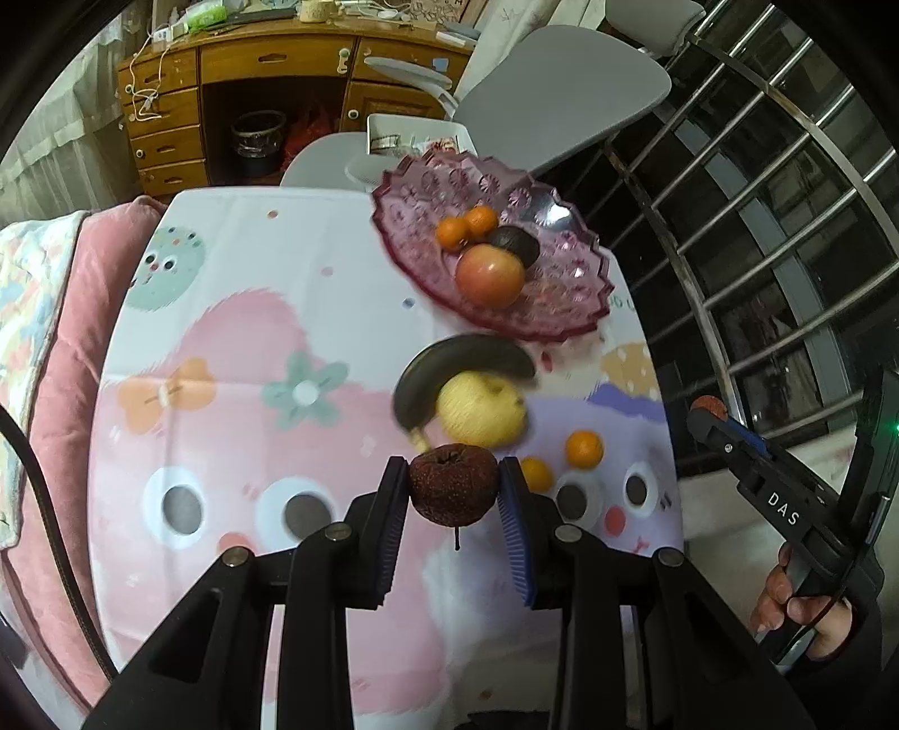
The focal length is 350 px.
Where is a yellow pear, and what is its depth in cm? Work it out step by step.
Pixel: (480, 410)
Edges: (435, 401), (527, 419)
Span in the image = sqrt((527 - 435)^2 + (419 - 401)^2) = 94 px
Actual span: about 7.5 cm
Distance from the camera = focal length * actual span / span in the image = 350 * 7.5 / 94 = 27.9 cm
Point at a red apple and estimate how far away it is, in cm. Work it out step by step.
Pixel: (489, 275)
Edges: (455, 268), (522, 289)
Span in the image = sqrt((522 - 455)^2 + (289 - 268)^2) = 70 px
Actual span: about 6.7 cm
Distance from the camera = focal length * actual span / span in the image = 350 * 6.7 / 70 = 33.5 cm
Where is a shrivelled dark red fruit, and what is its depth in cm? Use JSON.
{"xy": [452, 489], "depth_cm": 11.2}
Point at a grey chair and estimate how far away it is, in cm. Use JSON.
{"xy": [556, 95], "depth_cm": 43.7}
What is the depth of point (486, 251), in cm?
30.9
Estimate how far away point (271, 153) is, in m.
1.05
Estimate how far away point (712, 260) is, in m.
0.43
